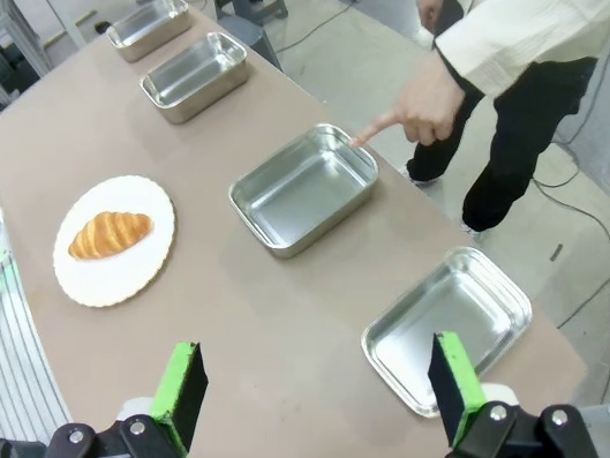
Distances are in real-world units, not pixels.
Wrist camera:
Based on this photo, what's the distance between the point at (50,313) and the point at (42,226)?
roughly 17.4 cm

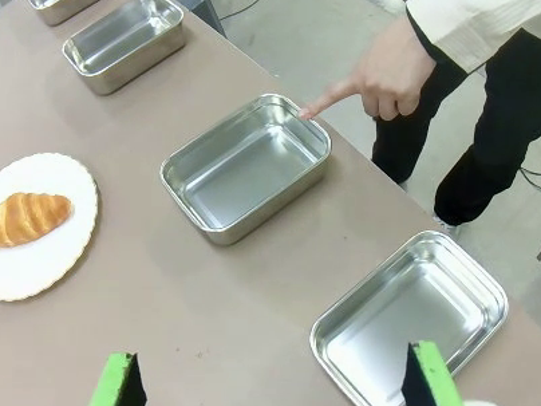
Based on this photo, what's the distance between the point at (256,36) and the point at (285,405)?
roughly 189.8 cm

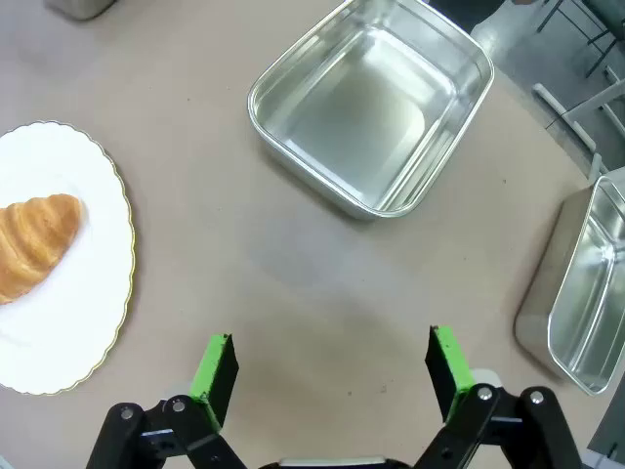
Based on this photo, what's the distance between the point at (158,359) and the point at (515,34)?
roughly 207.5 cm

